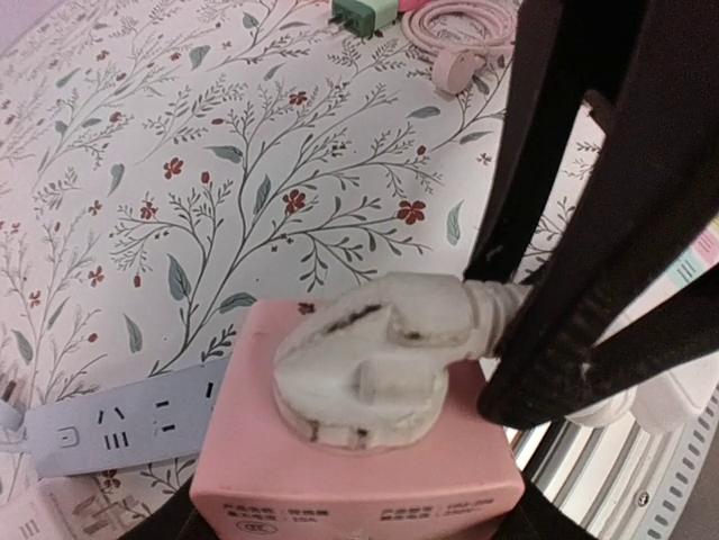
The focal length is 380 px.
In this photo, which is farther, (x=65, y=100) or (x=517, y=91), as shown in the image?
(x=65, y=100)

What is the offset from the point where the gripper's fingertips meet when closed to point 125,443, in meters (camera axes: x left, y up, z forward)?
(0.122, -0.042, 0.069)

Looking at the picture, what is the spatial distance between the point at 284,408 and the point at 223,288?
0.169 meters

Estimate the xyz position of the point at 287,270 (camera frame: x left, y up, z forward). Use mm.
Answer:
(41, -3, 223)

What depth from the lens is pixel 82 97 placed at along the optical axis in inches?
10.82

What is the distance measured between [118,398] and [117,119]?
22.6 cm

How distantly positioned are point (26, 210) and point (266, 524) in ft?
1.079

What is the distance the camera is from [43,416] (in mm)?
163

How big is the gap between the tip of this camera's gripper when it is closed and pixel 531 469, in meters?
0.154

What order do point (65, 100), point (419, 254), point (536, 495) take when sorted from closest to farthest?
point (536, 495) → point (419, 254) → point (65, 100)

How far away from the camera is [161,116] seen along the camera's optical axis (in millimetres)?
262

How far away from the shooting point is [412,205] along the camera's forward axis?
9.33 inches

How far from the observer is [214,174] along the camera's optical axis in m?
0.244

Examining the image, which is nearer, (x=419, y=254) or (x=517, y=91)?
(x=517, y=91)

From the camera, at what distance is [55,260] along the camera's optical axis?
0.732 feet

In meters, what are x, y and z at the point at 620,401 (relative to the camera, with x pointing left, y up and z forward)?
(-0.064, -0.033, 0.073)

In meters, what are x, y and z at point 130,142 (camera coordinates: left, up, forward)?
(0.176, 0.096, 0.255)

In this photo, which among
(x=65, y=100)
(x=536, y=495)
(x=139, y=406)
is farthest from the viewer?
(x=65, y=100)

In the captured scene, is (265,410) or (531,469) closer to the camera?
(265,410)

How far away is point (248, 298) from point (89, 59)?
328mm

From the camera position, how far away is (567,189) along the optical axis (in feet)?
0.801

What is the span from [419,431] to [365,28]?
12.40 inches

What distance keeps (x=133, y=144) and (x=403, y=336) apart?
0.931 ft

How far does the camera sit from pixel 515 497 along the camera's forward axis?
0.188ft

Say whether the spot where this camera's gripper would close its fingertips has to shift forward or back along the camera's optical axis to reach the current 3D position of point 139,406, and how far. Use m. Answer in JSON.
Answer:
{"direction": "forward", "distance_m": 0.077}

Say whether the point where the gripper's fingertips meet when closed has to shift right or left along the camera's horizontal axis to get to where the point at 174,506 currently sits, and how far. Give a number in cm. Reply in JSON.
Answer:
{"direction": "left", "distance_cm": 3.6}

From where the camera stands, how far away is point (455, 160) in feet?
0.817
